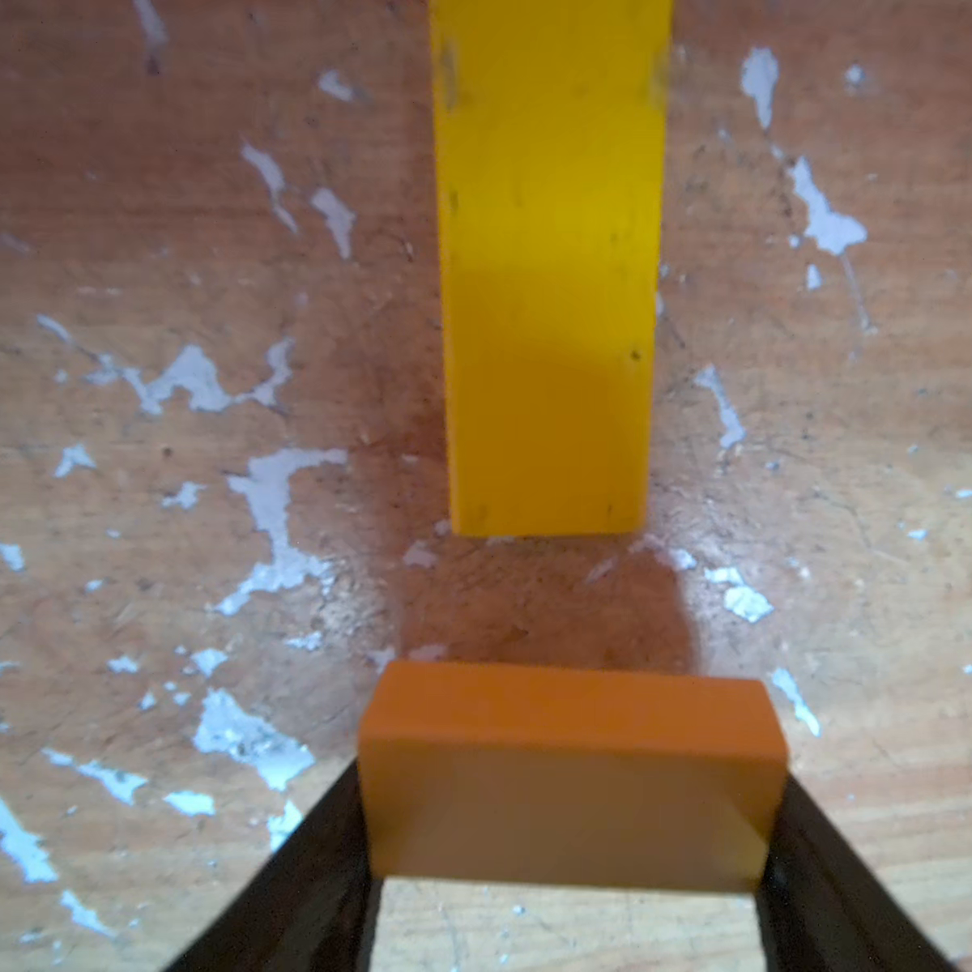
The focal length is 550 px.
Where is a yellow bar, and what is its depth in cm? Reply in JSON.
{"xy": [547, 75], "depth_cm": 6.8}
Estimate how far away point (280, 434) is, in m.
0.088
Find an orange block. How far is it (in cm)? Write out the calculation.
Pixel: (531, 774)
Edge pixels: (358, 767), (783, 785)
Size in pixels = √((783 - 358)² + (785 - 767)²) = 425 px
True size ≈ 6.0 cm
Depth = focal length × true size / size in pixels = 550 × 6.0 / 425 = 7.8 cm
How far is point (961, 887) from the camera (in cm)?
13.4
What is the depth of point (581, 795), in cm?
7.7
